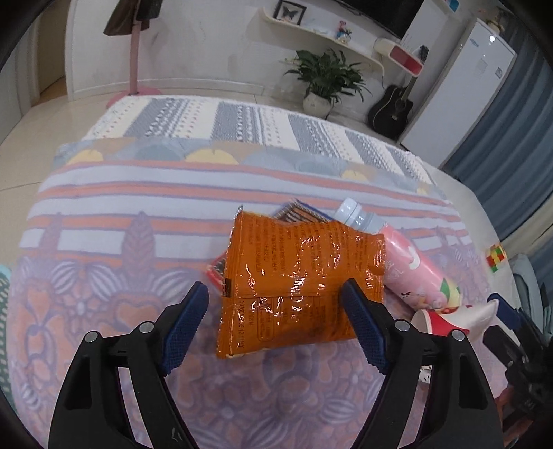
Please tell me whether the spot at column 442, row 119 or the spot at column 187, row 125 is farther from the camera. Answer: The spot at column 442, row 119.
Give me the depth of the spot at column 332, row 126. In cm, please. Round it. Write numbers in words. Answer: Thirty-eight centimetres.
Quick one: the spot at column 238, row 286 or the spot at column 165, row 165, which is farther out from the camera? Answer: The spot at column 165, row 165.
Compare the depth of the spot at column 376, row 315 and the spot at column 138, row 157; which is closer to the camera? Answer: The spot at column 376, row 315.
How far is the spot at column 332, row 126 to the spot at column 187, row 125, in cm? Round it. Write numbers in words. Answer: Twenty-eight centimetres.
